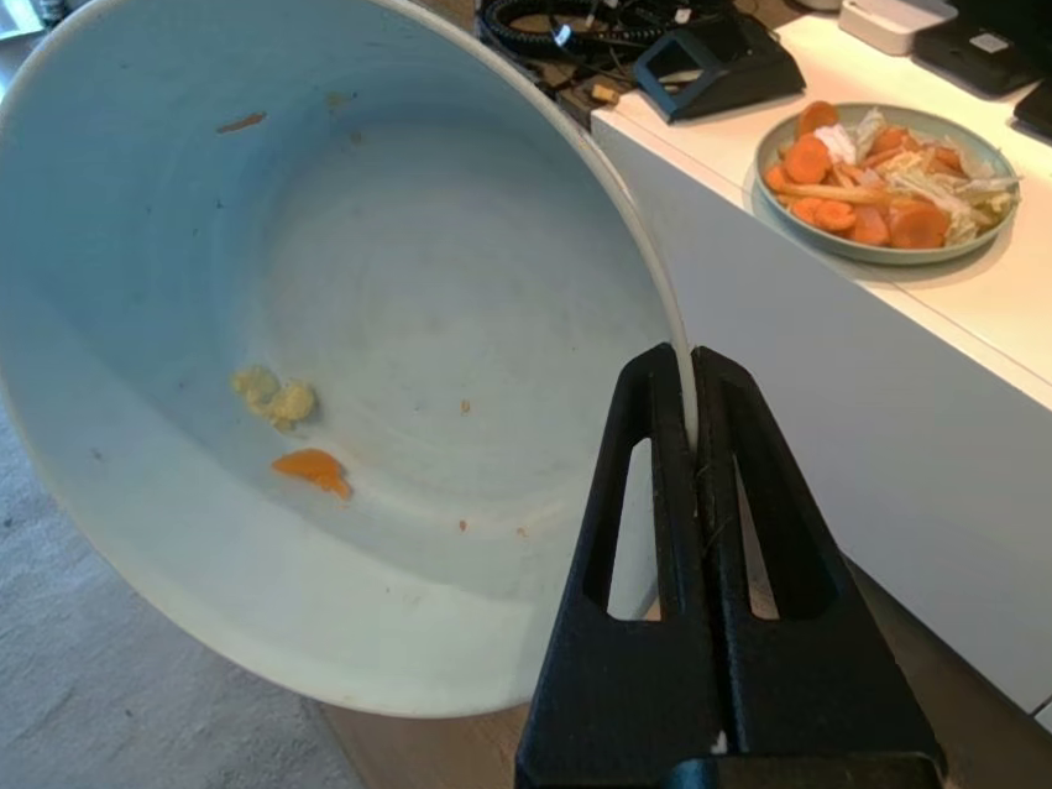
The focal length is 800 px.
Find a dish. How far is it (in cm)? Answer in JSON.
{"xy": [873, 170], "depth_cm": 58.8}
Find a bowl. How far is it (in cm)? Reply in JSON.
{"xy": [917, 120], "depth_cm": 66.1}
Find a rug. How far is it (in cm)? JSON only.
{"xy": [27, 698], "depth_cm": 78.8}
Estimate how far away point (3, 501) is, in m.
0.941
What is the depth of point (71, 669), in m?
0.807
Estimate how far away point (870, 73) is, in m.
0.757
